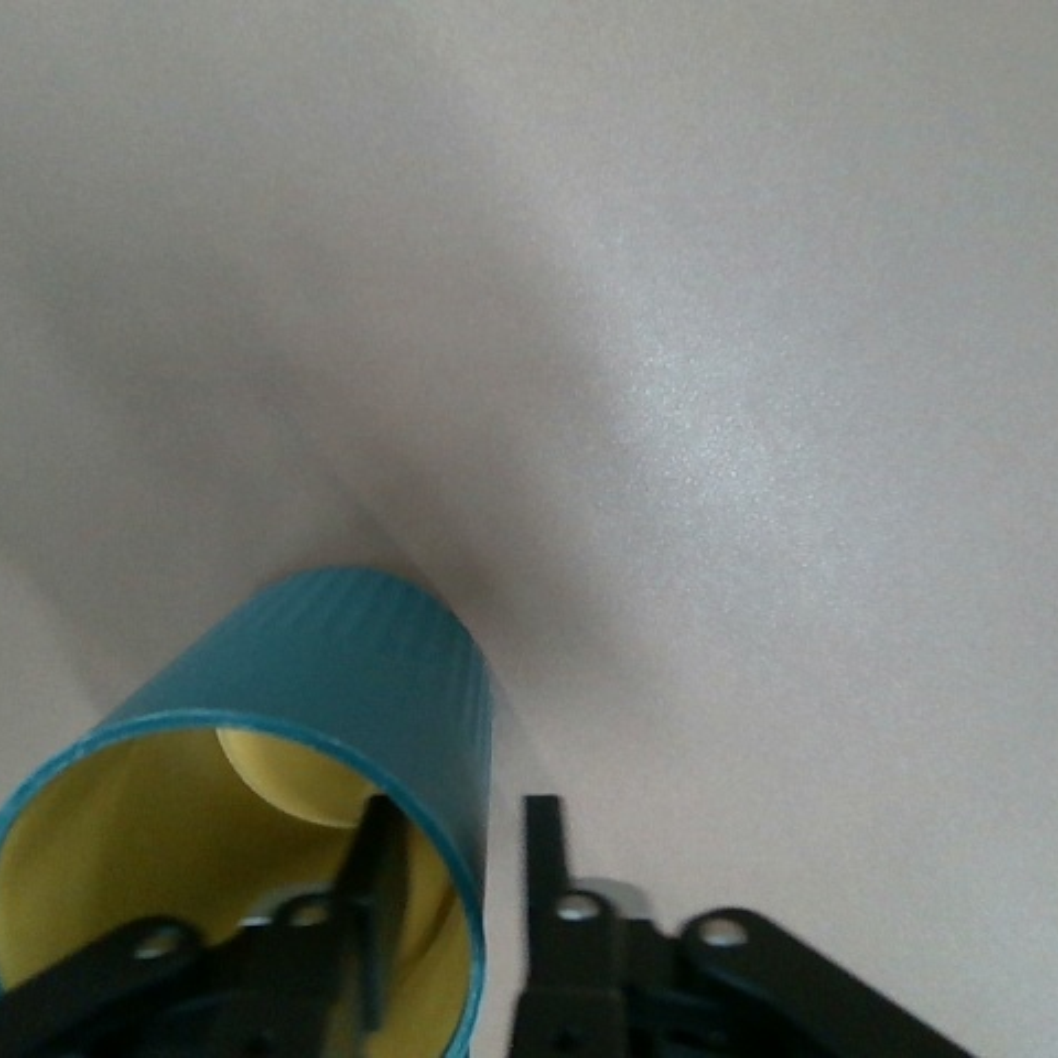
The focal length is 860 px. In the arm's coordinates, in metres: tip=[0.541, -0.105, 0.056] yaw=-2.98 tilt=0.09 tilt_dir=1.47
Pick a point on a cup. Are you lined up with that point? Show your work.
Cup: at (349, 697)
Going straight down, the gripper lands at: (462, 842)
Gap right in the image: about -0.017 m
Gap up in the image: about 0.036 m
Image right, in the arm's axes = (cos(yaw), sin(yaw)) = (cos(-2.98), sin(-2.98)) = (-0.987, -0.161)
Image up, in the arm's axes = (-sin(yaw), cos(yaw)) = (0.161, -0.987)
Move = gap right * image right + gap up * image up = -0.017 * (-0.987, -0.161) + 0.036 * (0.161, -0.987) = (0.023, -0.033) m
Target = tip + move = (0.541, -0.105) + (0.023, -0.033) = (0.564, -0.138) m
Length of the move = sqrt(0.023^2 + (-0.033)^2) = 0.040 m
Lined up (within 0.02 m)? 0.040 >= 0.02, so no
